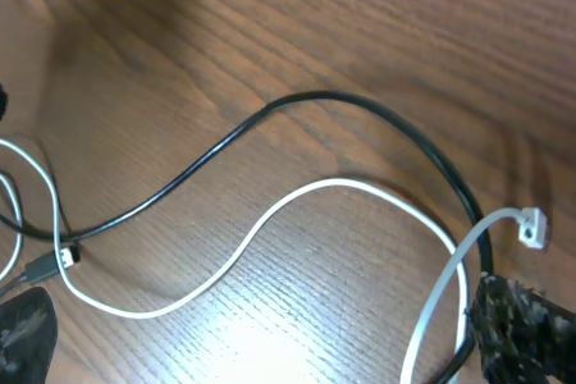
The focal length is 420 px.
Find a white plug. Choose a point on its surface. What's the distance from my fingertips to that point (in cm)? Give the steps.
Where the fingertips would meet: pixel (251, 330), depth ~ 9.5 cm
White plug: pixel (533, 231), depth ~ 18.4 cm
Forward = object depth - fingertip depth = 18.4 - 9.5 = 8.9 cm
Right of the fingertips ~ 12.6 cm
Down from the fingertips ~ -1.1 cm
Distance = sqrt(forward**2 + right**2 + down**2) = sqrt(8.9**2 + 12.6**2 + (-1.1)**2) = 15.5 cm
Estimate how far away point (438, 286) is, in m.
0.198
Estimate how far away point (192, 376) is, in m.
0.238
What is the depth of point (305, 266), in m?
0.222
